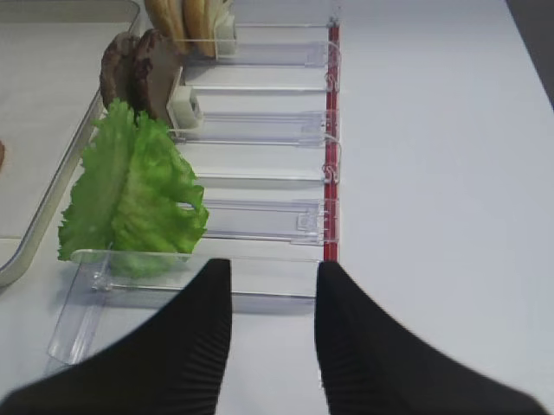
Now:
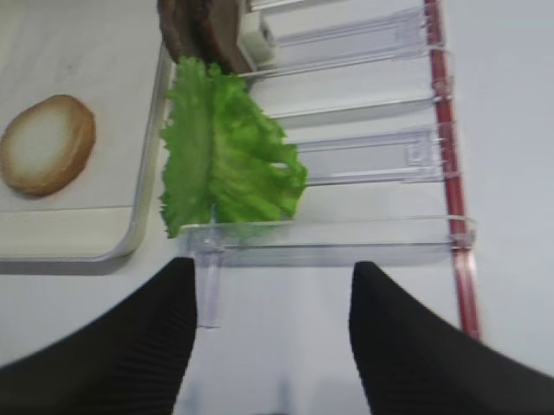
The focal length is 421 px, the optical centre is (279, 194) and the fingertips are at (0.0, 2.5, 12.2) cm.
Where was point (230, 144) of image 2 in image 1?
[143, 181]
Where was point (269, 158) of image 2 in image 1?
[177, 198]
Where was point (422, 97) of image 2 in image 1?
[316, 178]
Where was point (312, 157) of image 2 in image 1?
[215, 215]
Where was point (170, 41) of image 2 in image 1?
[106, 89]
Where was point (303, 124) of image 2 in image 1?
[213, 186]
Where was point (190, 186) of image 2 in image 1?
[94, 212]
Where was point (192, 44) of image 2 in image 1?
[126, 96]
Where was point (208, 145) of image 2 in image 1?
[120, 181]
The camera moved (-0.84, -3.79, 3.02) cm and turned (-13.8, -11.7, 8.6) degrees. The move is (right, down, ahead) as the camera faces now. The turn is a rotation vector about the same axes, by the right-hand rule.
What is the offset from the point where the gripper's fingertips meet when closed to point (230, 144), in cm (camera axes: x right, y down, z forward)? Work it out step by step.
In image 1: (143, 181)
Lens distortion: small
Corrected for the turn = (143, 181) rotated by (13.8, 11.7, -8.6) degrees = (223, 94)
Shift in y = 94 - 144 = -50 px
Pixels from centre = 94 - 194 = -100 px
Depth = (focal length * move down - pixels from centre * move ahead) / shift = (421 * (-3.79) - (-100) * 3.02) / (-50) = (-1595.59 - (-302)) / (-50) = -1293.59 / (-50) = 25.9 cm
Right of the camera = (x - centre x) * depth / focal length = (230 - 279) * 25.9 / 421 = -3.0 cm
Down from the camera = (y - centre y) * depth / focal length = (144 - 194) * 25.9 / 421 = -3.1 cm
Offset = (right, down, depth) - fingertips = (-3.0, -3.1, 25.9) - (0.0, 2.5, 12.2) = (-3.0, -5.6, 13.7) cm
Is that point where the fingertips would close? no
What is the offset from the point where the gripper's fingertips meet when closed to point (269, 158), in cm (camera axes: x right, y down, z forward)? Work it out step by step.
In image 1: (177, 198)
Lens distortion: small
Corrected for the turn = (177, 198) rotated by (13.8, 11.7, -8.6) degrees = (258, 105)
Shift in y = 105 - 158 = -53 px
Pixels from centre = 105 - 194 = -89 px
Depth = (focal length * move down - pixels from centre * move ahead) / shift = (421 * (-3.79) - (-89) * 3.02) / (-53) = (-1595.59 - (-268.78)) / (-53) = -1326.81 / (-53) = 25.0 cm
Right of the camera = (x - centre x) * depth / focal length = (269 - 279) * 25.0 / 421 = -0.6 cm
Down from the camera = (y - centre y) * depth / focal length = (158 - 194) * 25.0 / 421 = -2.1 cm
Offset = (right, down, depth) - fingertips = (-0.6, -2.1, 25.0) - (0.0, 2.5, 12.2) = (-0.6, -4.6, 12.8) cm
Is that point where the fingertips would close? no
